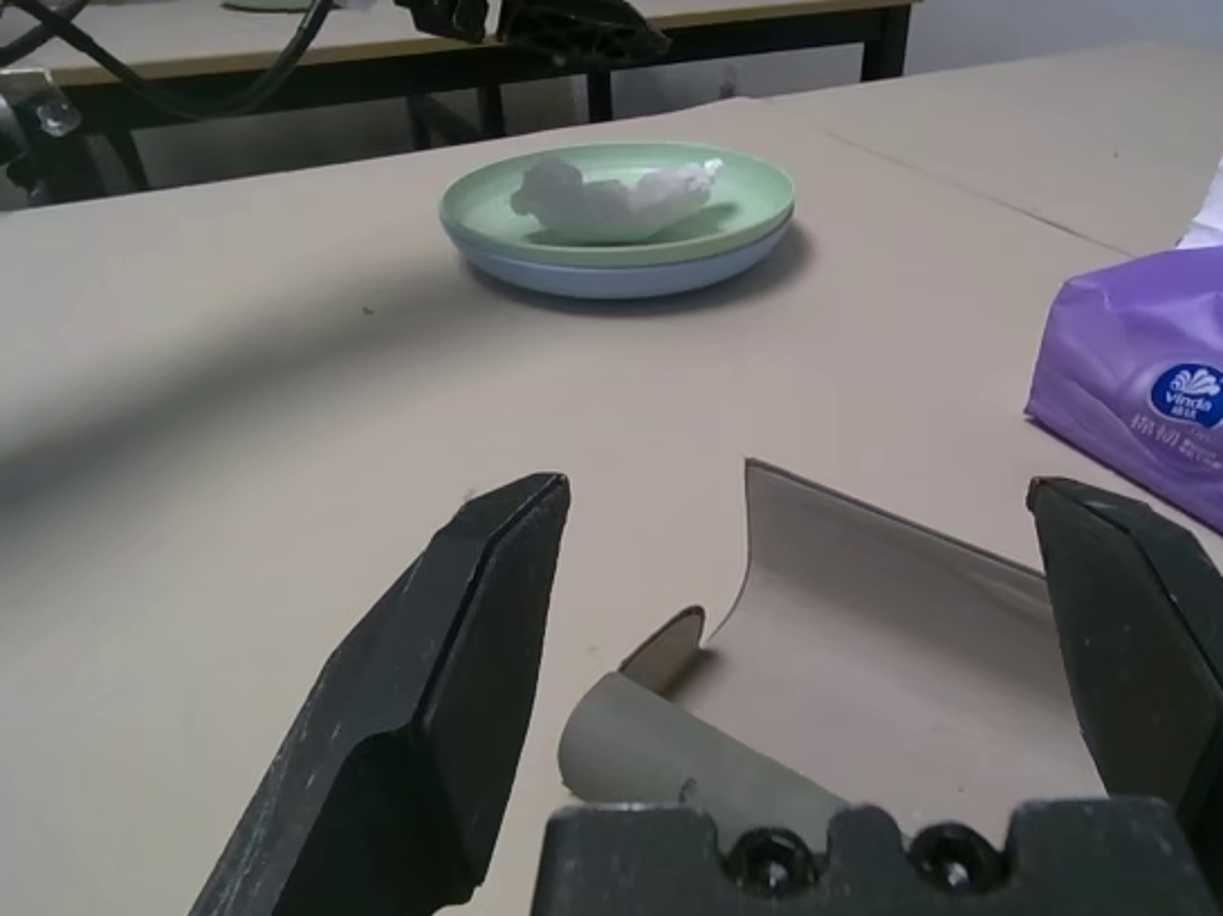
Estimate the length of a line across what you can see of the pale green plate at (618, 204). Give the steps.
True span: about 18.6 cm
Edge pixels: (440, 204), (793, 204)
Span in pixels = 793 - 440 = 353 px
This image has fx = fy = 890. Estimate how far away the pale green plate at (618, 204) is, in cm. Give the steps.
Depth = focal length * true span / span in pixels = 890 * 18.6 / 353 = 46.9 cm
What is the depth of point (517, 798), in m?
0.211
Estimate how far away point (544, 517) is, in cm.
11.3
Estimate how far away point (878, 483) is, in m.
0.318
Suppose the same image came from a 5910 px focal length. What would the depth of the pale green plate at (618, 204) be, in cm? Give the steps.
Depth = focal length * true span / span in pixels = 5910 * 18.6 / 353 = 311.4 cm
